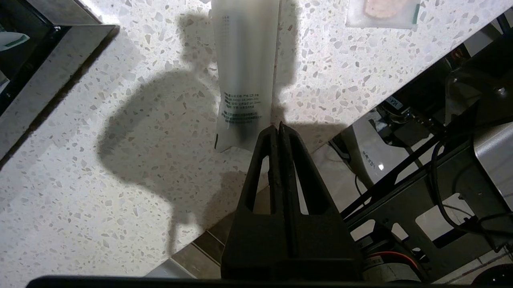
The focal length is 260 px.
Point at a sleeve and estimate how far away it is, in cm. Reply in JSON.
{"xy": [245, 72], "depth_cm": 14.3}
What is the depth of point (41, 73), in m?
0.114
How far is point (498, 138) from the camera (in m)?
0.247
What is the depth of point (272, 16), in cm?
13.9
